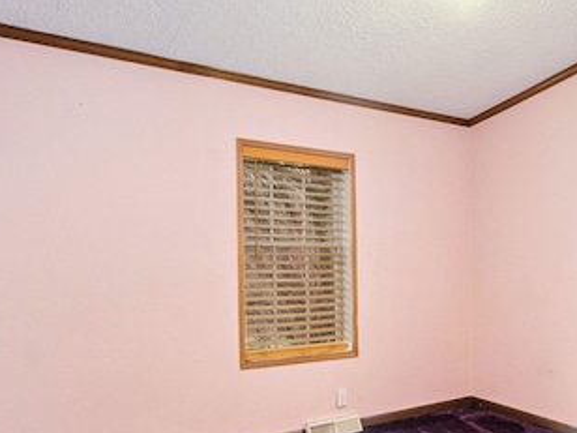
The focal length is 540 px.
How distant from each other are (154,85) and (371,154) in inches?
61.8

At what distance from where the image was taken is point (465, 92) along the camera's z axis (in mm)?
3948

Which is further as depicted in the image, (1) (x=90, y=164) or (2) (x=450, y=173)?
(2) (x=450, y=173)

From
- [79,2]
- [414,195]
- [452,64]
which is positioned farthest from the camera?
[414,195]

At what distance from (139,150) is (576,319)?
302 centimetres

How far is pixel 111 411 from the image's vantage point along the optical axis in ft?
10.3

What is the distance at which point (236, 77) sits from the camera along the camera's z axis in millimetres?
3634

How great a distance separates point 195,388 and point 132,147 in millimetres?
1486

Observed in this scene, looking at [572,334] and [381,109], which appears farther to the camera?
[381,109]

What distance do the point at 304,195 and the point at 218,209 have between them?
680mm

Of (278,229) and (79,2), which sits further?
(278,229)

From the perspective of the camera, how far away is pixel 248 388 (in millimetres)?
3484

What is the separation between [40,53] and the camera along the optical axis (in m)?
3.21

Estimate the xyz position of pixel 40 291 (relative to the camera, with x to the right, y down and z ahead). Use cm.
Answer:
(-129, 42, 307)

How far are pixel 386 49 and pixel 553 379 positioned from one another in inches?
99.9

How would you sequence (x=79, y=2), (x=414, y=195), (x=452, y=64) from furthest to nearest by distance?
(x=414, y=195) > (x=452, y=64) > (x=79, y=2)

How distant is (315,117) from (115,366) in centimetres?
208

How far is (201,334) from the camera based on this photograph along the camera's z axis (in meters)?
3.39

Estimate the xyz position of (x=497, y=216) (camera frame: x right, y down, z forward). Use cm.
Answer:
(169, 0, 413)

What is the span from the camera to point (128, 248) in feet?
10.7

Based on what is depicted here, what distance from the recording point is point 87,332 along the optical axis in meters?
3.13

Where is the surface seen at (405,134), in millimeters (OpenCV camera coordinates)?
(943, -637, 4218)

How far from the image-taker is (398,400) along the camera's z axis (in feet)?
13.1
